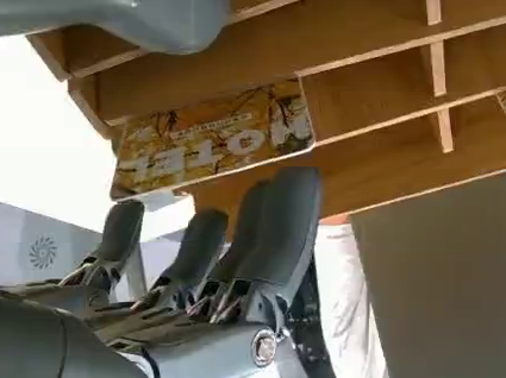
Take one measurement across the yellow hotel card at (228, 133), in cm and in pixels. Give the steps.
True size ≈ 5.4 cm
Endpoints: (116, 163), (309, 112)
Size in pixels = √((309 − 116)² + (163 − 112)²) = 200 px
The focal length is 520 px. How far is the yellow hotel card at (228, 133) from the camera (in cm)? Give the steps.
Distance from the camera = focal length × true size ÷ size in pixels = 520 × 5.4 ÷ 200 = 14.0 cm
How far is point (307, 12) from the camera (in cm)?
14.8
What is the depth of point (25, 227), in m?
1.589
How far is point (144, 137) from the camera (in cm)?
14.9
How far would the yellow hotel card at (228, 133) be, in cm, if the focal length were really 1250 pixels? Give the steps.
Distance from the camera = focal length × true size ÷ size in pixels = 1250 × 5.4 ÷ 200 = 33.8 cm
